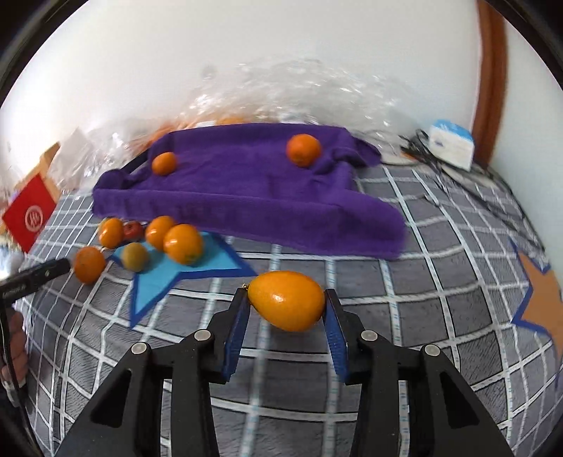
Operator: So how far away from us is the spot at 268,393 in this picture?
Robot: approximately 9.8 cm
Operator: With the spot at 182,360 as zero, what's the depth of the spot at 298,281?
Robot: approximately 4.6 cm
Operator: How far back from the lens is the spot at 334,255?
Robot: approximately 16.6 cm
Operator: Which object, the spot at 228,364 or the spot at 466,244, has more distance to the camera?
Robot: the spot at 466,244
Operator: Q: distance between the spot at 268,393 and the spot at 228,364?
Robot: approximately 5.5 cm
Operator: How much distance separates the camera from the spot at 468,191?
Robot: approximately 22.5 cm
Operator: What is the direct line distance between the spot at 334,255 and the spot at 468,191?
Robot: approximately 24.8 cm
